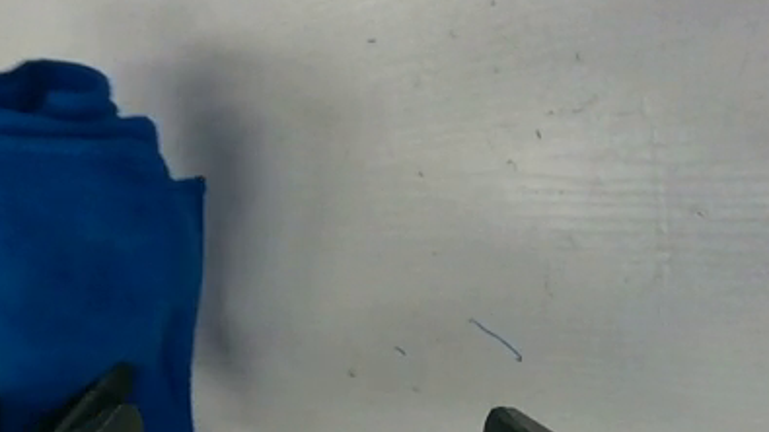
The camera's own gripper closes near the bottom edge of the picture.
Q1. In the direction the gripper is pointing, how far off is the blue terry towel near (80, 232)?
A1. Approx. 10.8 cm.

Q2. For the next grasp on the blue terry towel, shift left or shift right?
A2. Left.

